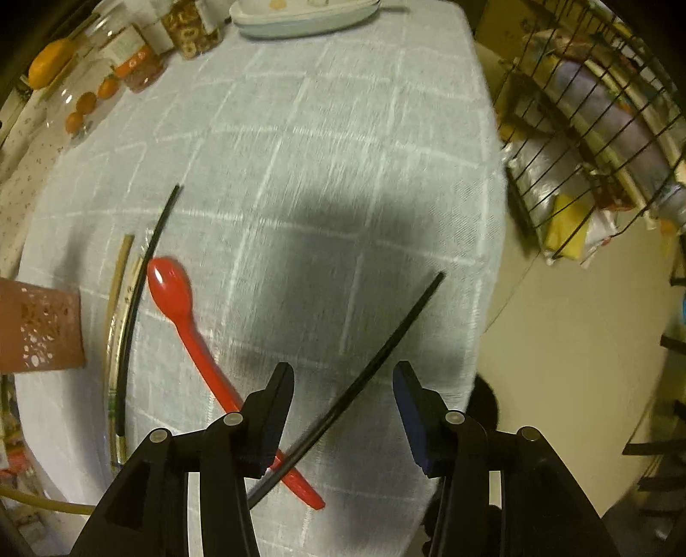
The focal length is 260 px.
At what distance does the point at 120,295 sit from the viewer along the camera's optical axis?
0.478 feet

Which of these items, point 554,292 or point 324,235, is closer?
point 324,235

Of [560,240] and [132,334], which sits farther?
[560,240]

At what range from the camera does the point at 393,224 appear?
5.69 inches

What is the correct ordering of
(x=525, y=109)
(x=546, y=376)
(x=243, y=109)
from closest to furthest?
(x=243, y=109), (x=525, y=109), (x=546, y=376)

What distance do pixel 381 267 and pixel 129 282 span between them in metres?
0.176

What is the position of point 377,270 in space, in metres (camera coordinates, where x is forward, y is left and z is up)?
(0.142, -0.018, 0.017)

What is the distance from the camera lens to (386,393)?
0.442ft

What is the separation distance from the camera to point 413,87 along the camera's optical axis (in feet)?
0.506

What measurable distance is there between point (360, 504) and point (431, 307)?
12.8 cm

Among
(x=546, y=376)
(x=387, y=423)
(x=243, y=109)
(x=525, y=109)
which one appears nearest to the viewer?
(x=387, y=423)

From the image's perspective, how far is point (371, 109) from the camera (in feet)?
0.502

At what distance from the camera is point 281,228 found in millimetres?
146

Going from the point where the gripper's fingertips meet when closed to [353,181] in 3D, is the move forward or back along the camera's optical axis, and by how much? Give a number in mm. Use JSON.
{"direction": "forward", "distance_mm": 19}

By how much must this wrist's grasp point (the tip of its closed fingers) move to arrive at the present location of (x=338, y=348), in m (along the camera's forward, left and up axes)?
(0.009, 0.005, 0.012)

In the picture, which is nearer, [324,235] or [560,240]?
[324,235]

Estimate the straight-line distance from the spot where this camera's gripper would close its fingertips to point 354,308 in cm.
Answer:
3.5

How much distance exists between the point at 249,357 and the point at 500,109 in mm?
493

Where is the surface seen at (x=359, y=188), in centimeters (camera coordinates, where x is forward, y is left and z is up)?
(14.7, -0.9, 6.7)

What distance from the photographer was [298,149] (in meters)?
0.151

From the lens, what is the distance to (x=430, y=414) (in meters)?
0.079

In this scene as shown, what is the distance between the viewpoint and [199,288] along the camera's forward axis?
144 millimetres

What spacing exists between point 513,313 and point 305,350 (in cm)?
40.5

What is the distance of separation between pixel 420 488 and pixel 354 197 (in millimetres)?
181

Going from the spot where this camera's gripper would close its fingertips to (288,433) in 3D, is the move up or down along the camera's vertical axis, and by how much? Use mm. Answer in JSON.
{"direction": "down", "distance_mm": 38}

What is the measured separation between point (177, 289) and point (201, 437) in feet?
0.327

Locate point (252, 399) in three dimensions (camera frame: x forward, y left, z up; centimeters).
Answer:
(8.6, 3.3, -3.5)
